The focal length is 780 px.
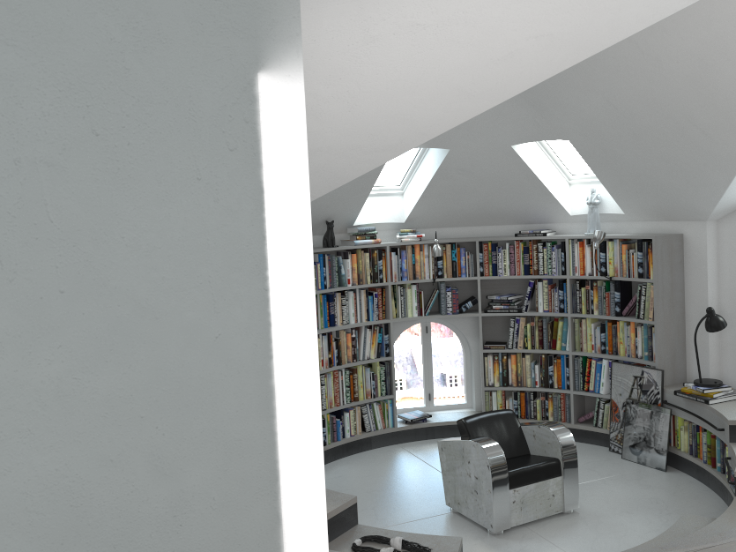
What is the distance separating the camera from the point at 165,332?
2.51 metres

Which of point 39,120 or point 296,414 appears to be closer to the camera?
point 39,120

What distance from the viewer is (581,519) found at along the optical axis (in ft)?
19.5

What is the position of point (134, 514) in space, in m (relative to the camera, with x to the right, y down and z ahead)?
(-0.74, 0.75, 2.51)

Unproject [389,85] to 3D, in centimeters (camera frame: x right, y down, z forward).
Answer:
(10, -87, 353)

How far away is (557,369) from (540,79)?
4.64 meters

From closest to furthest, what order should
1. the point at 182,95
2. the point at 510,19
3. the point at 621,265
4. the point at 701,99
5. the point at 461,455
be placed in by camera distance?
the point at 182,95, the point at 510,19, the point at 701,99, the point at 461,455, the point at 621,265

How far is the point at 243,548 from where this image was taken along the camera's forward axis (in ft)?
8.70

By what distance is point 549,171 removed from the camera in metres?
7.48

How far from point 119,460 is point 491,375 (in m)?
5.98

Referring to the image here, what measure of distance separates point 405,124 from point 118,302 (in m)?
1.97

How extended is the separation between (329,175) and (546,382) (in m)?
4.44

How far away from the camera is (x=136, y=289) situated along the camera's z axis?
2463mm

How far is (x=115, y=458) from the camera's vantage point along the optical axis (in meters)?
2.47

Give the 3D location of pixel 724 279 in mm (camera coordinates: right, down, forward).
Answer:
(3134, 35, 6796)

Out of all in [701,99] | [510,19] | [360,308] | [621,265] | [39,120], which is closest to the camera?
[39,120]

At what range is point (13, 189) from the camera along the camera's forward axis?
231 centimetres

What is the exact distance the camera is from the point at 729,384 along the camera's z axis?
6856 mm

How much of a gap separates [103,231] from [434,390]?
1308 inches

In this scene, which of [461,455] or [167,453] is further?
[461,455]

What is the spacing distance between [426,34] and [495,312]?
16.7 feet

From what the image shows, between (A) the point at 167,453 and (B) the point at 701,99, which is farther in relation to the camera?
(B) the point at 701,99

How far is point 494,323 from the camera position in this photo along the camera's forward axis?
327 inches
